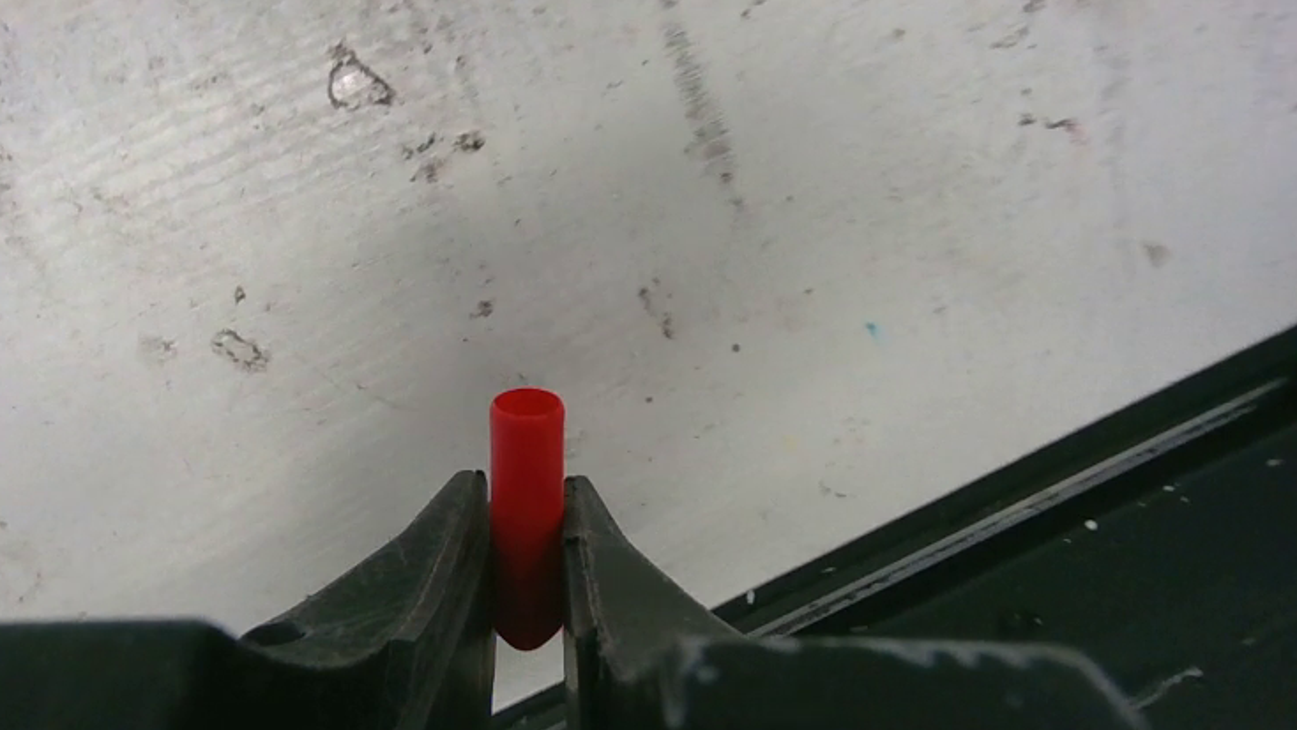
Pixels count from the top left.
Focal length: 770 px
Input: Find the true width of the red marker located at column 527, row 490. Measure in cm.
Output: 1.0 cm
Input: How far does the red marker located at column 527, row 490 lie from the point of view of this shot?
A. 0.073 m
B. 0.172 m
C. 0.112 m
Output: C.
